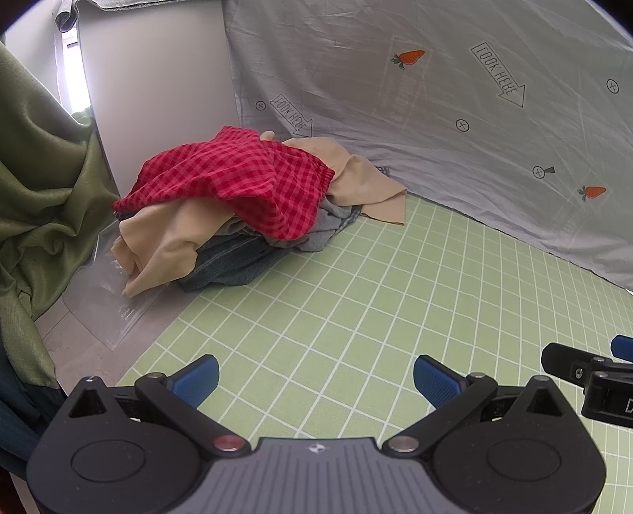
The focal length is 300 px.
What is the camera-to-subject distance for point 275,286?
0.411 m

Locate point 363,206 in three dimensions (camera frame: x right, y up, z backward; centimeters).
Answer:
(9.1, 15.6, -54.9)

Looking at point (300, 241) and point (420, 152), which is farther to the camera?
point (420, 152)

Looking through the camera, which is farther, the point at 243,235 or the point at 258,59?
the point at 258,59

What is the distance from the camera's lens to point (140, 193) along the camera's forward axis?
33.9cm

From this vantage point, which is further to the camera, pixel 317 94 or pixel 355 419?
pixel 317 94

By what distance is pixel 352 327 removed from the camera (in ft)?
1.198

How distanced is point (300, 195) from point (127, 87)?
0.440 meters

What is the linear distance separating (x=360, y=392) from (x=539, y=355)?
0.896ft

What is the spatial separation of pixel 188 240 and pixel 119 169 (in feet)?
1.065

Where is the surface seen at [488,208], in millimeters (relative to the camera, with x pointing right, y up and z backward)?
(380, 175, -555)

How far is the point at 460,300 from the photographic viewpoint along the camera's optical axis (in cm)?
40.0

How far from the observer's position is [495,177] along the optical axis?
0.520 metres

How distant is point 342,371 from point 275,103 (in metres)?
0.647

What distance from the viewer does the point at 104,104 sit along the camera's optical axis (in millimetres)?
368

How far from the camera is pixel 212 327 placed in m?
0.359

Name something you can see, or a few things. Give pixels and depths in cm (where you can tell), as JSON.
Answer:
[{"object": "red checked garment", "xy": [237, 178], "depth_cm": 31.6}, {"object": "clear plastic sheet", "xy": [107, 308]}, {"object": "green grid mat", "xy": [356, 308], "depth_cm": 38.6}, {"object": "white cabinet", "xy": [150, 91], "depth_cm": 44.2}]

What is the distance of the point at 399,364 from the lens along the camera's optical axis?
0.328 meters
